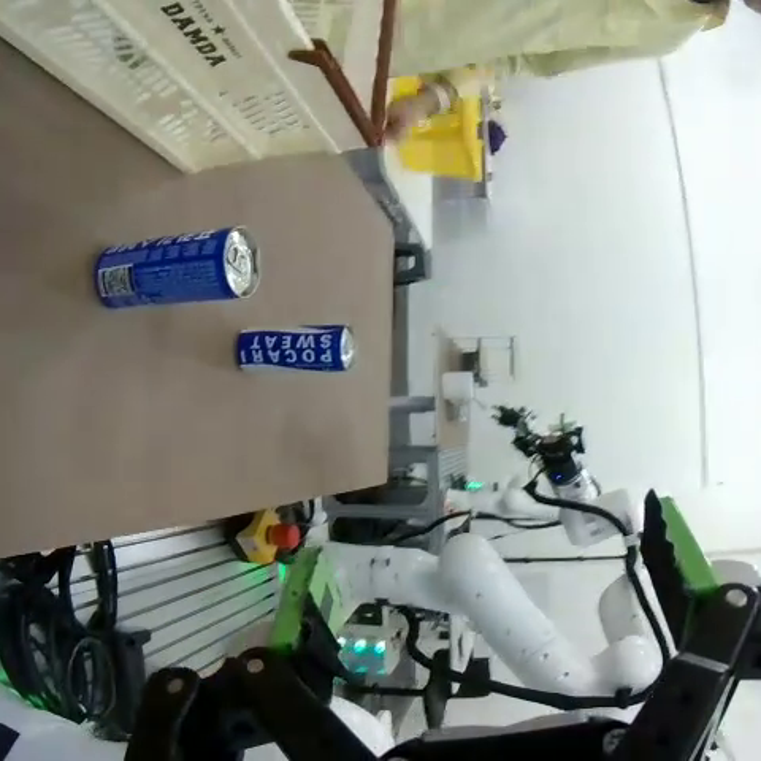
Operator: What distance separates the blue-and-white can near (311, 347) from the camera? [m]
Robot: 0.605 m
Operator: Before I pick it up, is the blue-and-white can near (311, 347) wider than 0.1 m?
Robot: no
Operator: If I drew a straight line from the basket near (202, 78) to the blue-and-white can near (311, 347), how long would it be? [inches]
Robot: 12.5 in
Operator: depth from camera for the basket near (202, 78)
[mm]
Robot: 343 mm
